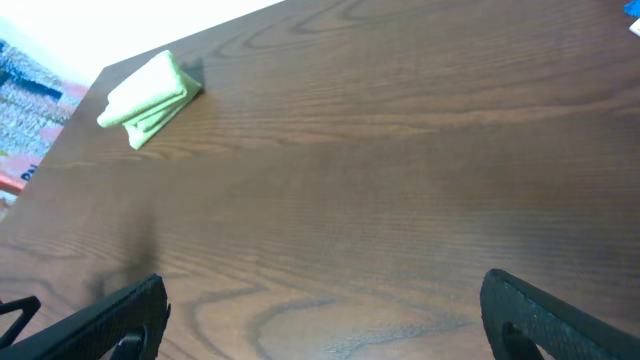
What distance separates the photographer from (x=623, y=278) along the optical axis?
0.21 meters

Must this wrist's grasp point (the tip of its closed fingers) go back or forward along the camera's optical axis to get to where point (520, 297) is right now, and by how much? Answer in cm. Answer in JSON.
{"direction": "back", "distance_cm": 1.9}

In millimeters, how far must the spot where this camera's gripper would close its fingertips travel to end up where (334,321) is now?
218

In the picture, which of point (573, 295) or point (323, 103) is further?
point (323, 103)

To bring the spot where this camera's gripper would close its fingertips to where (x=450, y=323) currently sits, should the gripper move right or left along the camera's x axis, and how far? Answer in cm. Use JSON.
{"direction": "right", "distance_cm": 10.3}

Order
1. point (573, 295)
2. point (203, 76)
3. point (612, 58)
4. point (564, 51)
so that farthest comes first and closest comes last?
point (203, 76) → point (564, 51) → point (612, 58) → point (573, 295)

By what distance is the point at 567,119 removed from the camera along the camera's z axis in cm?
28.0

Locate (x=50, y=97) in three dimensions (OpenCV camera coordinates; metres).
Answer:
(-0.871, -0.265, 1.048)

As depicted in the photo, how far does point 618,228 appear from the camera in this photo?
228 mm

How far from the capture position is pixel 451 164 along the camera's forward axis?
31.0 centimetres

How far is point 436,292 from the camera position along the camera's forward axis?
0.26 m

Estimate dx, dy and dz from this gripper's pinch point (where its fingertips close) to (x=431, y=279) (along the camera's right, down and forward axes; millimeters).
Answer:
(96, 49, 175)

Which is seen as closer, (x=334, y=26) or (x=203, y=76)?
(x=334, y=26)

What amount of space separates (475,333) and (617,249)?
113 millimetres

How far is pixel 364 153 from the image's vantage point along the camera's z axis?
1.195 feet

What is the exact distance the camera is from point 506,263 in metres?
0.25

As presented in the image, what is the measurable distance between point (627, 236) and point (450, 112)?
17.6 centimetres

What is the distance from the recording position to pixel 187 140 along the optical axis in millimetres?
551

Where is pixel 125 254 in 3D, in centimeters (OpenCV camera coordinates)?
(-28.6, 11.3, 48.0)

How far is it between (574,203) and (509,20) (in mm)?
226

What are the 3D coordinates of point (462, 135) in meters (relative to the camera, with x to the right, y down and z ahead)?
(0.143, -0.043, 0.319)

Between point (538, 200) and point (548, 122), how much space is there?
77 millimetres

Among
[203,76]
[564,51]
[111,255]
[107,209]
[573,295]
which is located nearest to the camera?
[573,295]

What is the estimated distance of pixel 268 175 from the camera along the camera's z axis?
0.42 meters

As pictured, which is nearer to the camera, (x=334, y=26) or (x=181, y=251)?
(x=181, y=251)

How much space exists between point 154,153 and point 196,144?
0.11 m

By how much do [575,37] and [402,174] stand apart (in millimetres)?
213
